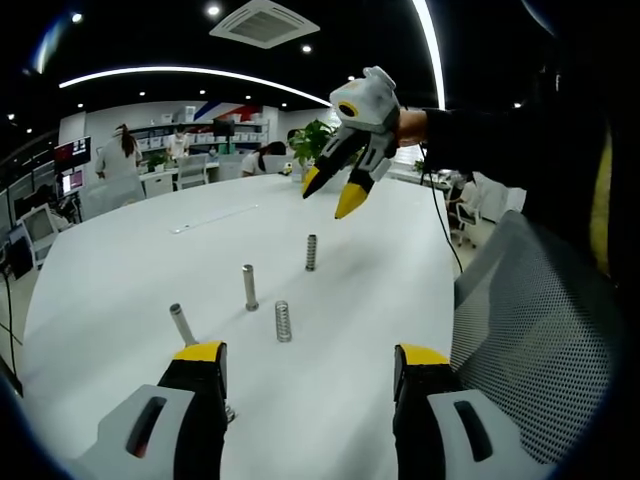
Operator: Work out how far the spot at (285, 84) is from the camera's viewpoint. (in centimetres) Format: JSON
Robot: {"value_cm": 403.7}
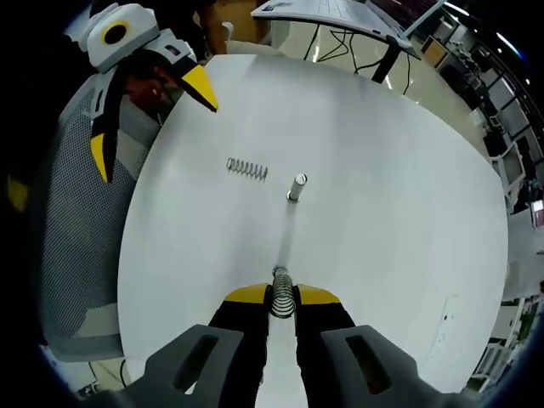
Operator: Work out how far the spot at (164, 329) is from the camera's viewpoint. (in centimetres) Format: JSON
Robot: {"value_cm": 16.7}
